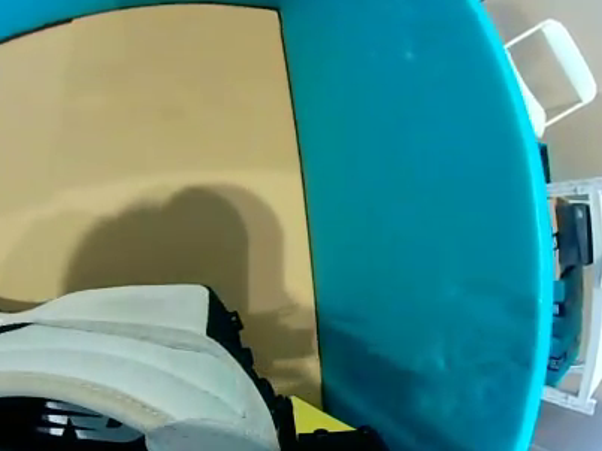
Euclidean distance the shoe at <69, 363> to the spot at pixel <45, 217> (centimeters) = 11
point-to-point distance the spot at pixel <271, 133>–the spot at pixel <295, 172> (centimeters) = 3
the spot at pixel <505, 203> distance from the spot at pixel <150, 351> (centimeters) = 10
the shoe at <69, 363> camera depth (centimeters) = 6
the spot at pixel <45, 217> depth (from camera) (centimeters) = 13
